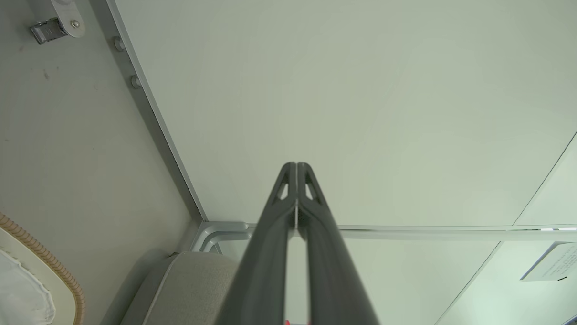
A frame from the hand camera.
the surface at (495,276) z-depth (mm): 962
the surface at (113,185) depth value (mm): 594
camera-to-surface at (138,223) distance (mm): 680
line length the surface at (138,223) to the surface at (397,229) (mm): 867
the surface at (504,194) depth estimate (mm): 692
